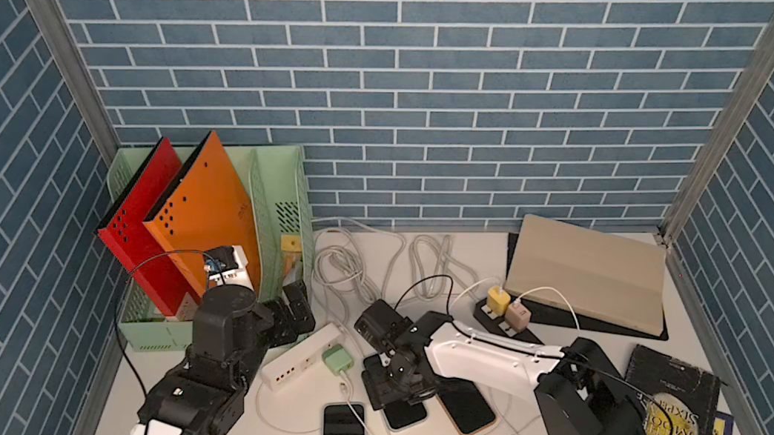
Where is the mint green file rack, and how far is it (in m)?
(127, 163), 1.003 m
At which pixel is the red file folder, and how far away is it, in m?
(124, 227), 0.842 m
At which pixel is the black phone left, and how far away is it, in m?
(343, 433), 0.916 m
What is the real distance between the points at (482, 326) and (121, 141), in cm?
80.6
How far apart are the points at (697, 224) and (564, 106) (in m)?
0.430
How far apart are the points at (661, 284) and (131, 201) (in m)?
1.027
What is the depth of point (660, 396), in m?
0.954
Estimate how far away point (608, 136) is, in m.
1.083
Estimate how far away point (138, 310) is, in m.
1.048
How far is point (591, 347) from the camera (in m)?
0.587
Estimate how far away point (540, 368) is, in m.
0.584
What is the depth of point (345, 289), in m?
1.112
